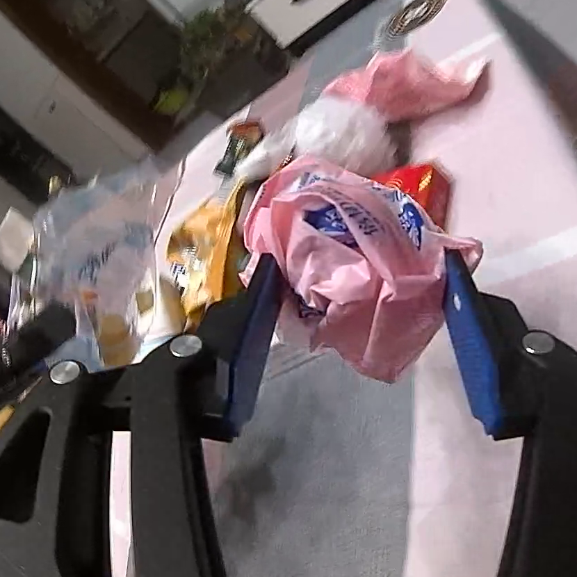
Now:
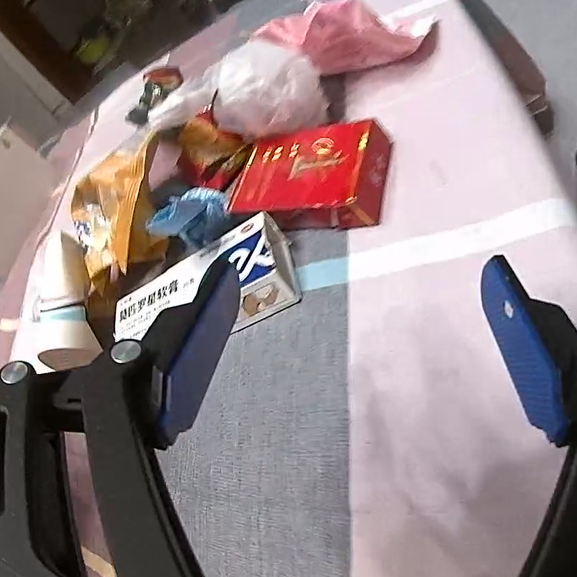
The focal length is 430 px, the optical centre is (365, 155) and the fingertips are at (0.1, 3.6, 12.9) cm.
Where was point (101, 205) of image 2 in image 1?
[196, 249]
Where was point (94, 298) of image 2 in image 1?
[190, 331]
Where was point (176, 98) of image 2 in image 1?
[260, 151]
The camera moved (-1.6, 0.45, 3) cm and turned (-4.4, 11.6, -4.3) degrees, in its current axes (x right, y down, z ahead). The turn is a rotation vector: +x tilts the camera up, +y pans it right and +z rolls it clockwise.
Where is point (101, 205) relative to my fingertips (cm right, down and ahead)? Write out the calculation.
In image 1: (196, 249)
Lens distortion: too large to triangulate
Depth by eye ≈ 25.6 cm
Right of the camera ≈ -18.3 cm
Down from the camera ≈ 3.4 cm
From the fingertips = (right, down, depth) − fingertips = (-18.3, 3.4, 25.6) − (0.1, 3.6, 12.9) = (-18.4, -0.2, 12.7) cm
Is that point where the fingertips would close? no
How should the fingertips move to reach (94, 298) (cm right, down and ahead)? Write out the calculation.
In image 1: (190, 331)
Lens distortion: too large to triangulate
Depth by eye ≈ 26.5 cm
Right of the camera ≈ -20.6 cm
Down from the camera ≈ 10.8 cm
From the fingertips = (right, down, depth) − fingertips = (-20.6, 10.8, 26.5) − (0.1, 3.6, 12.9) = (-20.7, 7.2, 13.6) cm
Is that point where the fingertips would close? no
